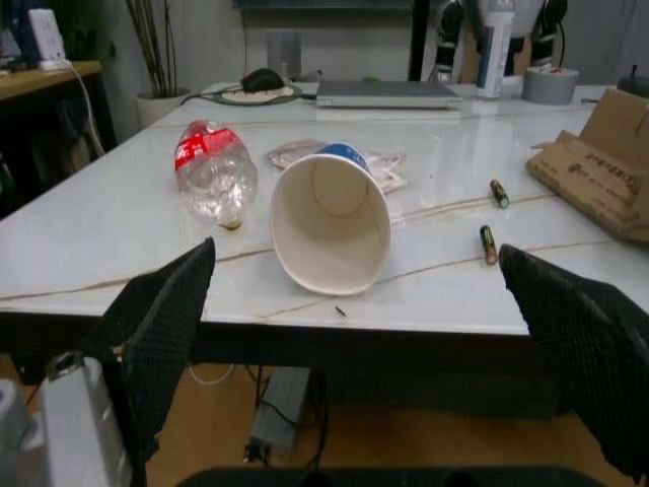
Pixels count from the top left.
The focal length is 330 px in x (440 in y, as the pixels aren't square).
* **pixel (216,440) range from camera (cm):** 105.6
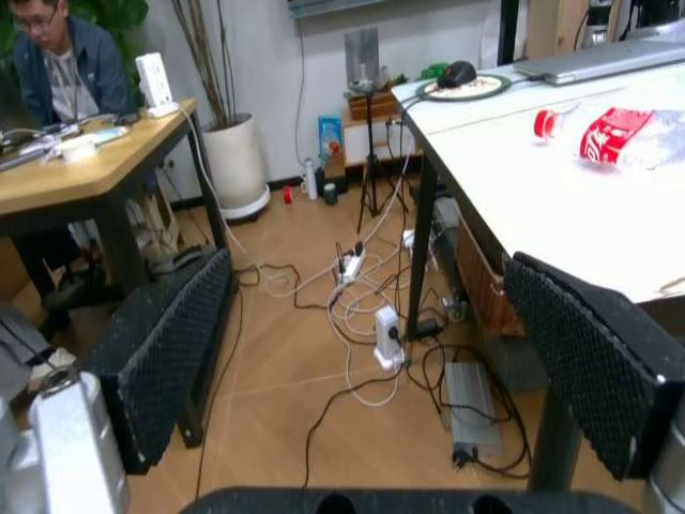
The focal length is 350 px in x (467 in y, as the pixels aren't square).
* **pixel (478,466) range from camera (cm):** 102.1
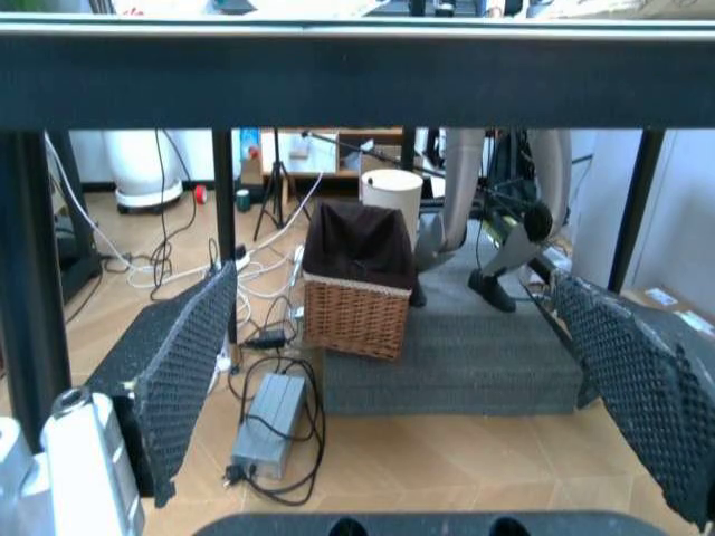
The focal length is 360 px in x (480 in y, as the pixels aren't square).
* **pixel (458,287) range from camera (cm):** 142.2
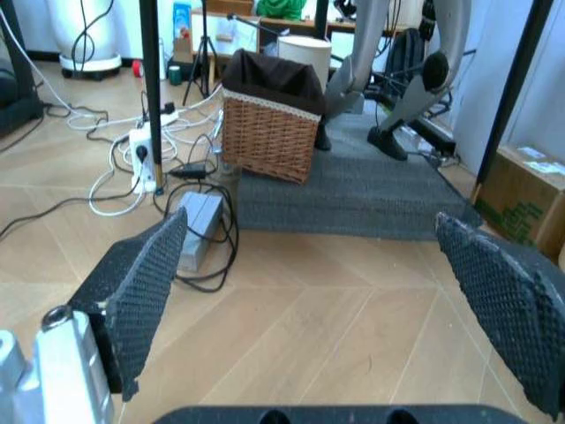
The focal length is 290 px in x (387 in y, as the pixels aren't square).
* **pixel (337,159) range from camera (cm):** 114.2
